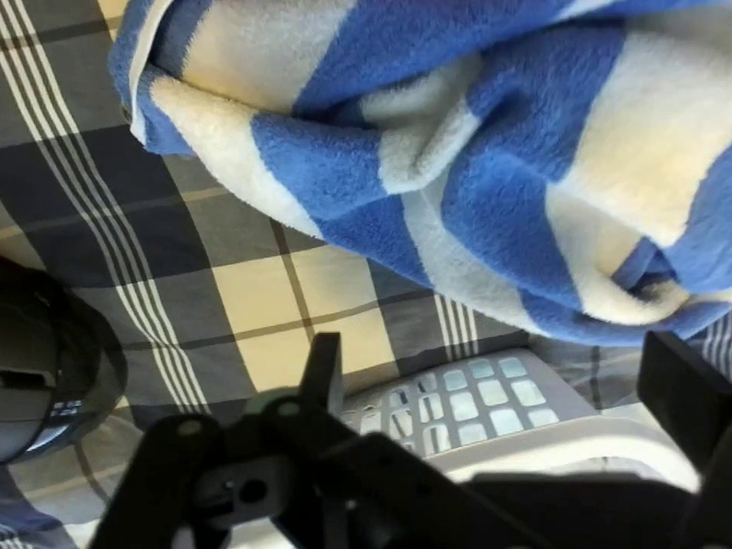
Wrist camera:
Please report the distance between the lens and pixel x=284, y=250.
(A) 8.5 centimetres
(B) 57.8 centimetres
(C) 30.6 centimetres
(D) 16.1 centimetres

(B)

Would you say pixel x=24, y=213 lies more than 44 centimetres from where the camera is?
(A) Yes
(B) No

(A)

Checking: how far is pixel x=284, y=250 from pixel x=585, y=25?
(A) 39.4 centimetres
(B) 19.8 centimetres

(A)

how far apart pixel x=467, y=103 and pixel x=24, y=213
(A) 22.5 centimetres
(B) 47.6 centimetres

(B)

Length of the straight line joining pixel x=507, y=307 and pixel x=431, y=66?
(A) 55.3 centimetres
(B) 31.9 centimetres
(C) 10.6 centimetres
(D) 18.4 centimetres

(D)

